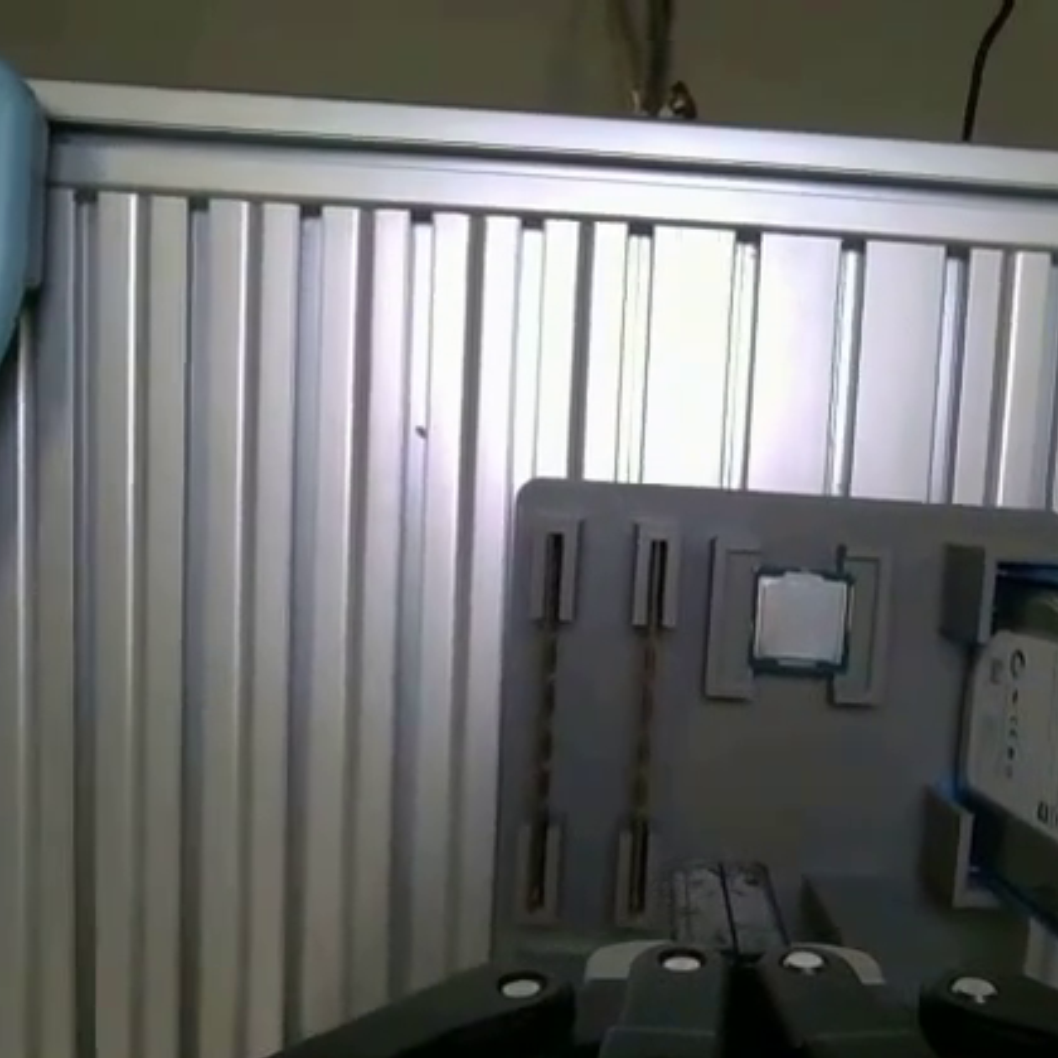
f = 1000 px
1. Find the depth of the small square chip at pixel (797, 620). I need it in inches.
14.1 in
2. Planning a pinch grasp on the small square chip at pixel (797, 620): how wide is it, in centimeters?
3.3 cm
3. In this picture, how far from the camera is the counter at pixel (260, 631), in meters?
0.370 m
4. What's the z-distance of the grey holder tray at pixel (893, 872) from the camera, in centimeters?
38.0 cm
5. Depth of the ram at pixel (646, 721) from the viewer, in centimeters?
36.7 cm
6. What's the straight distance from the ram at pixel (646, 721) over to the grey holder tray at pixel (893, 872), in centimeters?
11.2 cm
